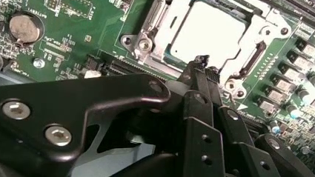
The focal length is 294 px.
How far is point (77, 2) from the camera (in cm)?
19.5
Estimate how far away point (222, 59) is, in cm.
20.6
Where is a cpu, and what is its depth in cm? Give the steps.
Position in the image: (205, 31)
Opposite edges: (182, 24), (235, 54)
Span in the image = √((235 - 182)² + (54 - 24)²) = 61 px
Actual span ≈ 4.3 cm
Depth = focal length · actual span / span in the image = 294 · 4.3 / 61 = 20.7 cm
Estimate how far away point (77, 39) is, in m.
0.207
